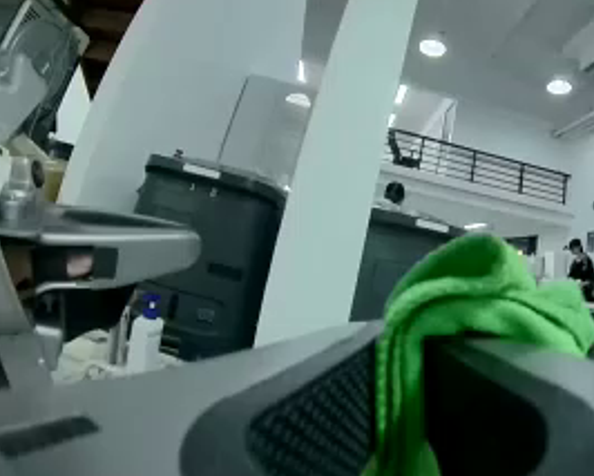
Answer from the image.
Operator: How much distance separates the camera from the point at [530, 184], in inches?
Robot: ~223.2 inches
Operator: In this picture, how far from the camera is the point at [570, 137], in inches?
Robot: ~207.0 inches
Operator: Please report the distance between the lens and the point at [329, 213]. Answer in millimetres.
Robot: ~844 millimetres
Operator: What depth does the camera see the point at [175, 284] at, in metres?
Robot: ~1.211 metres
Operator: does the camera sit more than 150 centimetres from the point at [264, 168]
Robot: yes
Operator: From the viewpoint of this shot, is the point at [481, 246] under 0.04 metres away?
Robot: no
